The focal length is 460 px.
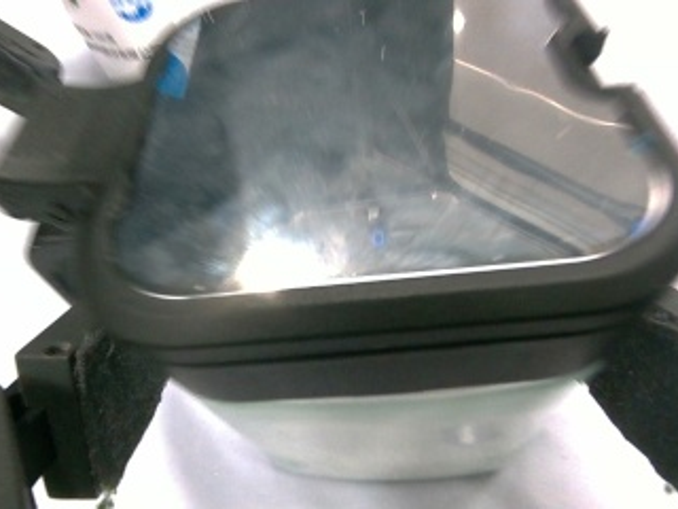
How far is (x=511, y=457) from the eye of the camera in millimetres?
114

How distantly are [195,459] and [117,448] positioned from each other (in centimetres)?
5.6

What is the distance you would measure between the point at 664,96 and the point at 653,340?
6.07 inches

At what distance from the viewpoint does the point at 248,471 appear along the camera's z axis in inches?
4.77

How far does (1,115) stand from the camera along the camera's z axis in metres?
0.239

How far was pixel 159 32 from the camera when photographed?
0.208 m

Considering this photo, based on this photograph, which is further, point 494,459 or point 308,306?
point 494,459

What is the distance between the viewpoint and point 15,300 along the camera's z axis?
6.50 inches

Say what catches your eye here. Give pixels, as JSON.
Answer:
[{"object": "container", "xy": [393, 191]}]

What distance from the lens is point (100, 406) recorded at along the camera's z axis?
69mm

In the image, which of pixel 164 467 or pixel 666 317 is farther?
pixel 164 467

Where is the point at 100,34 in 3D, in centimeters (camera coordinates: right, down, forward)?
(-11.4, -10.5, 21.7)

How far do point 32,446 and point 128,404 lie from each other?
0.015 metres

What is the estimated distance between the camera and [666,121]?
172 millimetres

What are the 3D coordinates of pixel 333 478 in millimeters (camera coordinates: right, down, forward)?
(-1, 57, 117)

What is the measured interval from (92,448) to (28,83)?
0.480 ft

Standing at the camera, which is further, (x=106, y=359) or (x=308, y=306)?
(x=106, y=359)

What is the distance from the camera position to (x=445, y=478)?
0.113 metres
